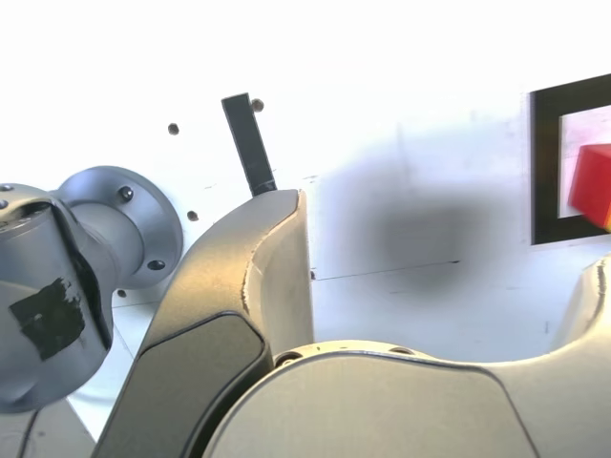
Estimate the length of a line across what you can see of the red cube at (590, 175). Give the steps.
True size ≈ 4.7 cm
Edge pixels: (590, 145), (590, 221)
Size in the image = 221 - 145 = 76 px
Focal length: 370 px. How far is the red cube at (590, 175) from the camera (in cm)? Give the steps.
Depth = focal length * true size / size in the image = 370 * 4.7 / 76 = 22.9 cm
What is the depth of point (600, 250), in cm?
26.2
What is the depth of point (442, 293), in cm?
29.3
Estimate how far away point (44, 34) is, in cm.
24.9
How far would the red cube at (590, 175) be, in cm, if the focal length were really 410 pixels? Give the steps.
Depth = focal length * true size / size in the image = 410 * 4.7 / 76 = 25.4 cm
